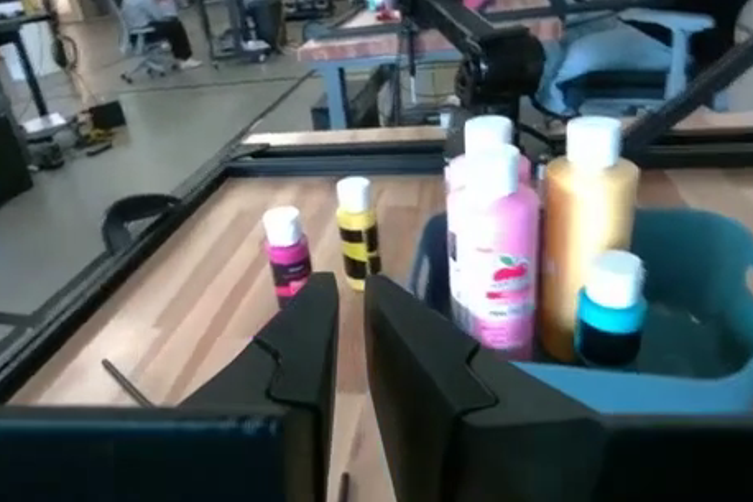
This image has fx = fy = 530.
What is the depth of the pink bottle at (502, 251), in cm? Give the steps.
Physical size ≈ 4.4 cm
Edge pixels: (455, 250), (536, 253)
Size in the image = sqrt((536 - 455)^2 + (253 - 250)^2) = 81 px
Depth = focal length * physical size / size in the image = 530 * 4.4 / 81 = 28.8 cm
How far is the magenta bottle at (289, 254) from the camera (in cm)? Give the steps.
Physical size ≈ 3.2 cm
Edge pixels: (268, 259), (308, 251)
Size in the image = sqrt((308 - 268)^2 + (259 - 251)^2) = 41 px
Depth = focal length * physical size / size in the image = 530 * 3.2 / 41 = 41.4 cm
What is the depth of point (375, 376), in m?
0.091
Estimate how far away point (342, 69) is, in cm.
172.8
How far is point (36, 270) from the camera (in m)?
2.401
